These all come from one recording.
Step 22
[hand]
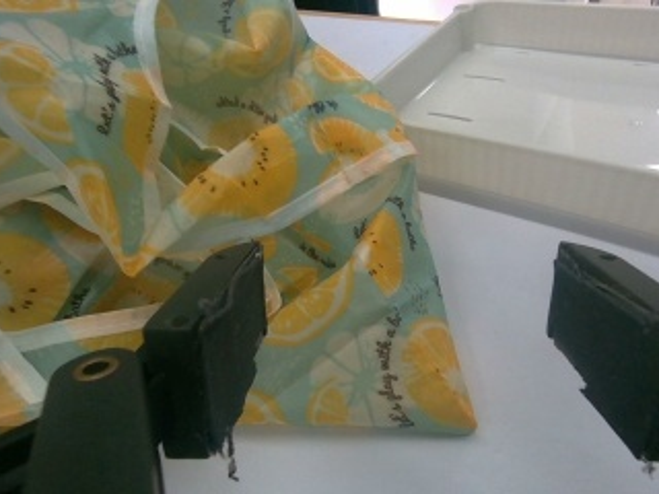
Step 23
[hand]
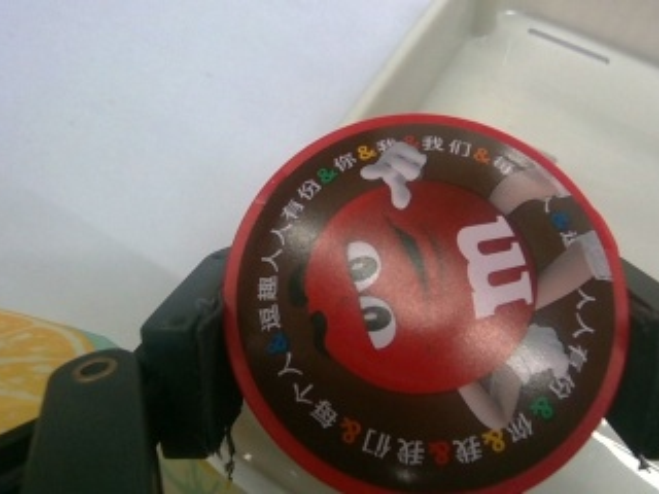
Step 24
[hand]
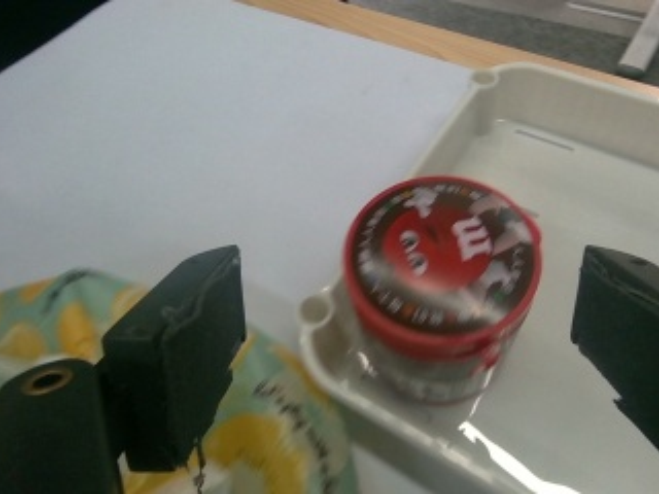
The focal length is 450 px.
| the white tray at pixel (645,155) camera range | 23.4 cm |
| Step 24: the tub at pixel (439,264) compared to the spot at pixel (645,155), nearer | the tub at pixel (439,264) |
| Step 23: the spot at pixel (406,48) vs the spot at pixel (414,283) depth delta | 6.4 cm |
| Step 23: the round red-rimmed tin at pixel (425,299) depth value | 7.5 cm |
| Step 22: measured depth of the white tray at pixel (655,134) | 26.4 cm |
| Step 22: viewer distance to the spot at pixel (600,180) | 20.8 cm |
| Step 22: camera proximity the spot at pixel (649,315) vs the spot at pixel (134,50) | the spot at pixel (649,315) |
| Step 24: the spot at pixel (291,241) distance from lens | 25.3 cm |
